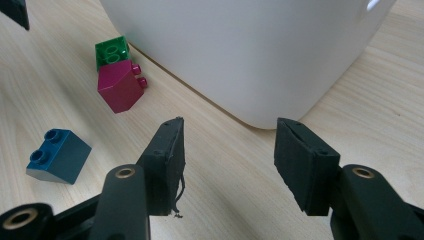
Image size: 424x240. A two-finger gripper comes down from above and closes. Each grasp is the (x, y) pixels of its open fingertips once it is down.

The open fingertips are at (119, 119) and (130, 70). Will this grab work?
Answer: Yes

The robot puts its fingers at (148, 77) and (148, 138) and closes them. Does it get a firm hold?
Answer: No

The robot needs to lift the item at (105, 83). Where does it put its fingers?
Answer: [[96, 109], [157, 76]]

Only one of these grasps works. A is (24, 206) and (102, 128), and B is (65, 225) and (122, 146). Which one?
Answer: A

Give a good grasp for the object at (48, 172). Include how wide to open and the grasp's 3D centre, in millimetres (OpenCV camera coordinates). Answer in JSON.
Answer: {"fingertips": [[27, 196], [90, 129]], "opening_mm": 62, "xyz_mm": [-116, 32, 168]}

